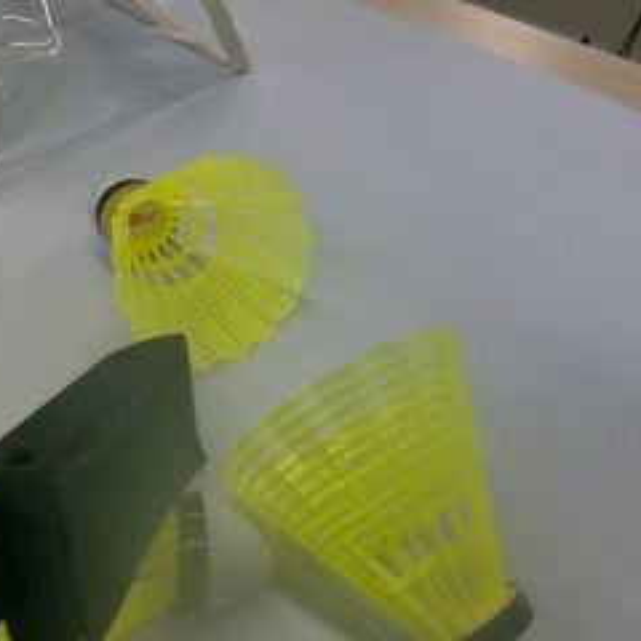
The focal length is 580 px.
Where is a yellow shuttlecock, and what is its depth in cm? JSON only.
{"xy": [204, 228], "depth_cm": 20.4}
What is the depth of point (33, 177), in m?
0.240
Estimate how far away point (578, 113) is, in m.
0.299
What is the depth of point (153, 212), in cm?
20.6
